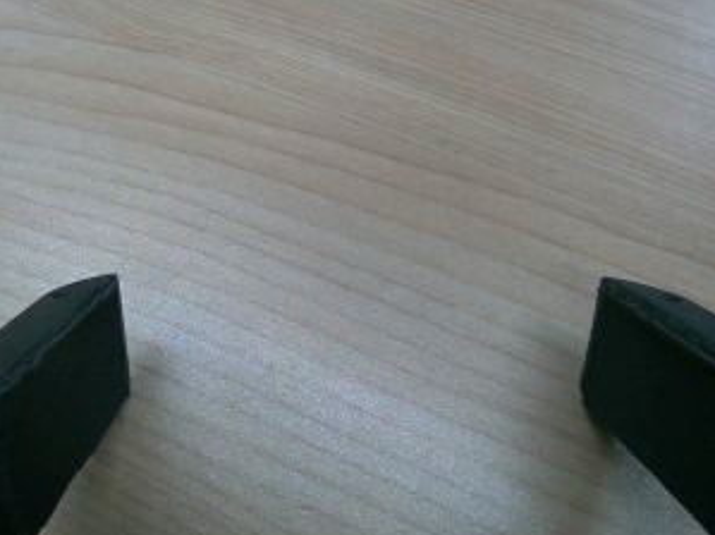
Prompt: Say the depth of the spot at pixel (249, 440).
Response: ~9.4 cm

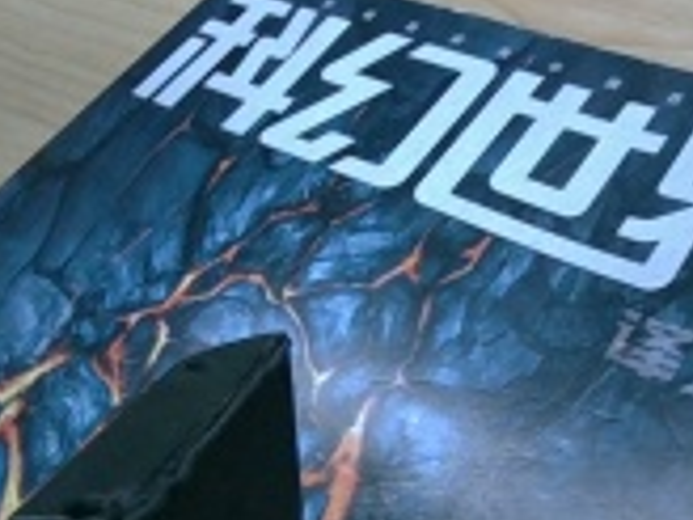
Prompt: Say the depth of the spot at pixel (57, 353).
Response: ~19.2 cm

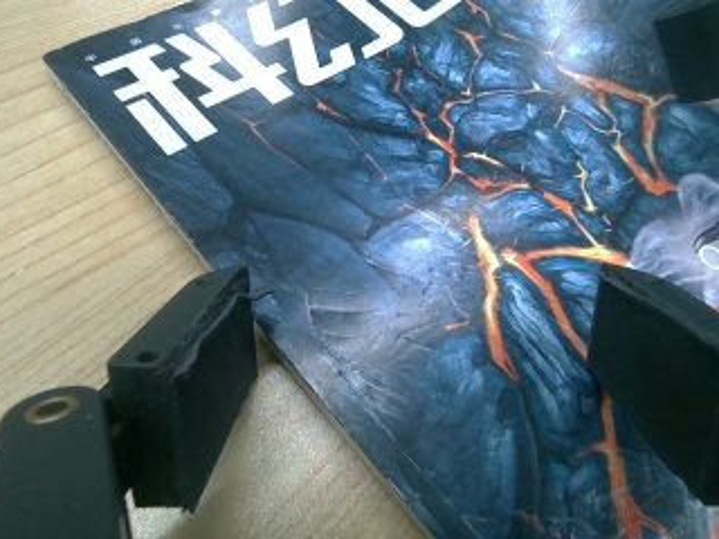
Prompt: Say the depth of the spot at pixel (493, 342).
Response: ~10.3 cm

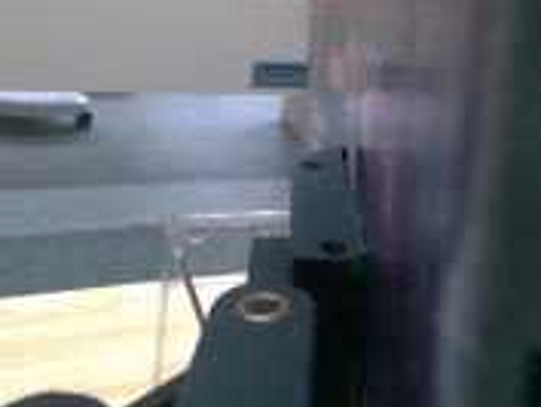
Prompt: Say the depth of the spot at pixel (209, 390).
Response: ~6.6 cm

